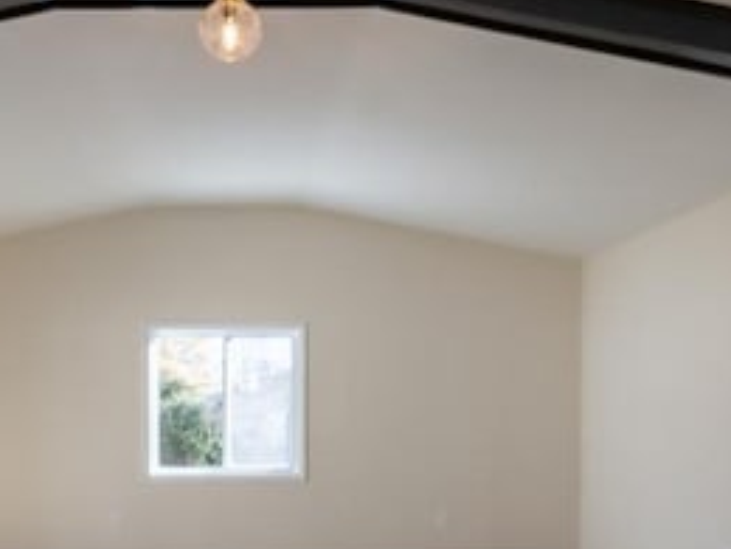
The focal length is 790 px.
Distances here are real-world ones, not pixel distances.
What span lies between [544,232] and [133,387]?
10.7ft

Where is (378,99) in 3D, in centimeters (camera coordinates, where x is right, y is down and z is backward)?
(2, -82, -410)

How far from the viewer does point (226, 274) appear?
6232 millimetres

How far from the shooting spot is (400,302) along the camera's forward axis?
21.0 ft

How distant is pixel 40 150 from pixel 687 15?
3262 mm

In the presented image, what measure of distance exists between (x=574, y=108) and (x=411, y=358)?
108 inches

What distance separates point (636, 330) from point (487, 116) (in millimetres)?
2371

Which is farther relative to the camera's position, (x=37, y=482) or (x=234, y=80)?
(x=37, y=482)

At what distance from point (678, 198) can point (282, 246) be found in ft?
9.07

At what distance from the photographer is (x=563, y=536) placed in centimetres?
627

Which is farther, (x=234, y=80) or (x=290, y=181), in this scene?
(x=290, y=181)

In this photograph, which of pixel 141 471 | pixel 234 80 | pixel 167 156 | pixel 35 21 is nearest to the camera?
pixel 35 21

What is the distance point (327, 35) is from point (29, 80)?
4.54 feet

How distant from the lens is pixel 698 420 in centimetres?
503

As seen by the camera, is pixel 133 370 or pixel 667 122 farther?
pixel 133 370

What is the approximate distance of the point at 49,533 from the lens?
5.64 meters

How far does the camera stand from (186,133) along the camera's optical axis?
14.9 ft

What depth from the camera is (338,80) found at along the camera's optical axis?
12.8ft

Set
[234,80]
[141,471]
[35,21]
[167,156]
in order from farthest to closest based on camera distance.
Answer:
[141,471], [167,156], [234,80], [35,21]

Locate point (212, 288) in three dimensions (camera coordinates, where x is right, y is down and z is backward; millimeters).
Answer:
(-1237, 126, -6198)

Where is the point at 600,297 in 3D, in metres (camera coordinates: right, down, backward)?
(1.71, 0.22, -6.37)

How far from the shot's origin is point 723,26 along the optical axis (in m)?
3.19

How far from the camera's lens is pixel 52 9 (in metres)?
2.97
